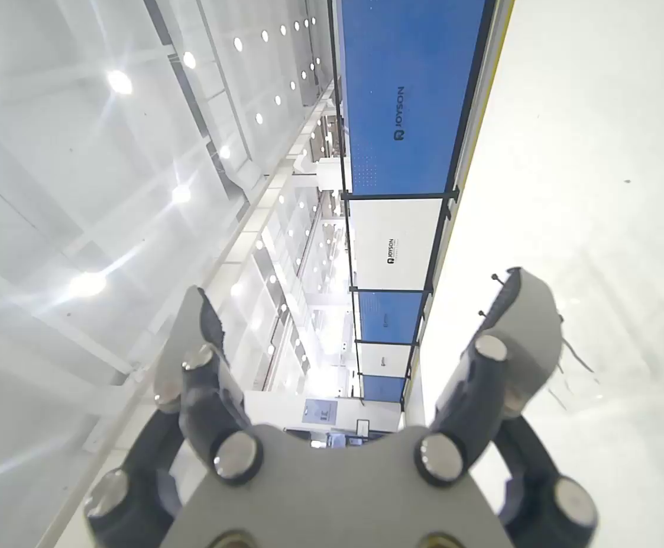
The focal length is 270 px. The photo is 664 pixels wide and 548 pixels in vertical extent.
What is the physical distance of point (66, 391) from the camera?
3.043m

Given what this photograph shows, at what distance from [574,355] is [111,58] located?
4240 mm

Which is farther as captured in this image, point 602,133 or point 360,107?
point 360,107

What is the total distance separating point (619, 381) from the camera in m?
0.145

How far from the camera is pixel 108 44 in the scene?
2.846 meters

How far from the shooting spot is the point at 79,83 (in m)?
2.691

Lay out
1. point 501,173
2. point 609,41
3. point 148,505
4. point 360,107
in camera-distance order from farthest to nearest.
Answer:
point 360,107 > point 501,173 > point 609,41 > point 148,505

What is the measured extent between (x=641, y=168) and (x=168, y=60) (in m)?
4.653

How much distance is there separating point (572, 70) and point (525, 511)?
0.982 ft

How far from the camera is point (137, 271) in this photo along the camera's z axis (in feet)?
11.000

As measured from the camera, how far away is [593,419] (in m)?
0.165

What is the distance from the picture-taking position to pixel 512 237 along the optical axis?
0.912ft

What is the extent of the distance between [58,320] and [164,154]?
6.833 feet

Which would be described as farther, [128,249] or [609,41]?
[128,249]

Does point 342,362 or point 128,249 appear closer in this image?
point 128,249

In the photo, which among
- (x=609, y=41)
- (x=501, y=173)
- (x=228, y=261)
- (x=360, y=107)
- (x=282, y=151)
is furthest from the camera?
(x=282, y=151)

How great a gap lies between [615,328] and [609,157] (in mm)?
114

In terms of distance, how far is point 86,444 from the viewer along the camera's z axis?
3298 millimetres

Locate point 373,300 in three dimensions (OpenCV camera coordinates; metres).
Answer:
(0.555, 0.338, 3.341)

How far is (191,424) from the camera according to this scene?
0.238 feet

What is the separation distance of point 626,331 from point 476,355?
15.7 cm

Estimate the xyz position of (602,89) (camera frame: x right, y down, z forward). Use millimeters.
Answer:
(189, -129, 160)

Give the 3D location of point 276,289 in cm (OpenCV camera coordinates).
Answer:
(-108.9, 31.1, 555.2)
